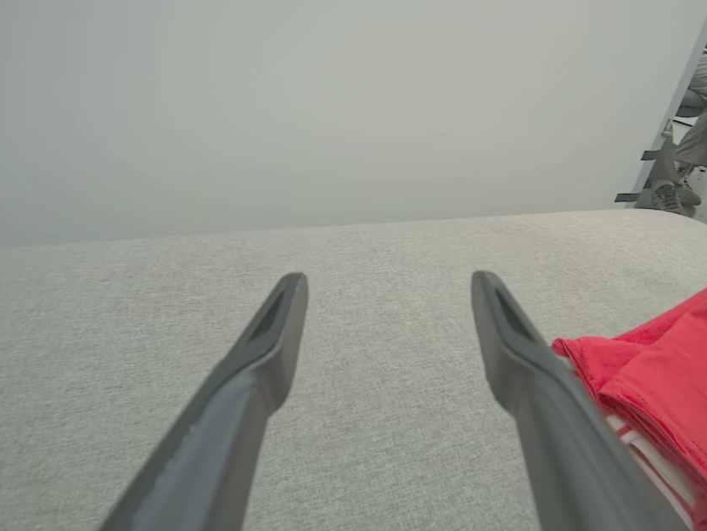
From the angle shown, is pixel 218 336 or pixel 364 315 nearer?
pixel 218 336

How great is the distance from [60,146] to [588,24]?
2.613ft

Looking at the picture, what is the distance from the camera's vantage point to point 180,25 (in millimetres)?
507

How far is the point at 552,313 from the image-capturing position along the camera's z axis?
1.074 ft

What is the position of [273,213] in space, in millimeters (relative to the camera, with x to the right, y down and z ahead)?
(-129, -85, 678)

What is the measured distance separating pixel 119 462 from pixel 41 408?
0.206 ft

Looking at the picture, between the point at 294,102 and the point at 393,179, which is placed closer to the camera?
the point at 294,102

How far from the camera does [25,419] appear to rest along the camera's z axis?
0.222 m

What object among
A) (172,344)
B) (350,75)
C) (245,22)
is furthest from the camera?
(350,75)

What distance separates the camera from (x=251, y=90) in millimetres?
568

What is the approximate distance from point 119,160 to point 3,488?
1.610 ft

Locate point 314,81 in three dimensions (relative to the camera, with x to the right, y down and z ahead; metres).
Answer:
(-0.055, -0.261, 0.580)

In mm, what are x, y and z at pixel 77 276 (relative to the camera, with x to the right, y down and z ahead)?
(-220, 9, 335)

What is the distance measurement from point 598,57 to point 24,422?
84.6 cm

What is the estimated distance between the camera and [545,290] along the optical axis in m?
0.355

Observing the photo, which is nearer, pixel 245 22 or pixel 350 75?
pixel 245 22

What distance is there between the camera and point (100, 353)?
26.4 cm

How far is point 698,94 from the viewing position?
1.521m

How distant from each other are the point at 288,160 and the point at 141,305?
0.384 meters

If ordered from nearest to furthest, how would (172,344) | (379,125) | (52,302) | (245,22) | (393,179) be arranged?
(172,344) → (52,302) → (245,22) → (379,125) → (393,179)

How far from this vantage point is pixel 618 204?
0.853 meters

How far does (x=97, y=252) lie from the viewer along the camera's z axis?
0.377 m

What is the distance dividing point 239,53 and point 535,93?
18.42 inches
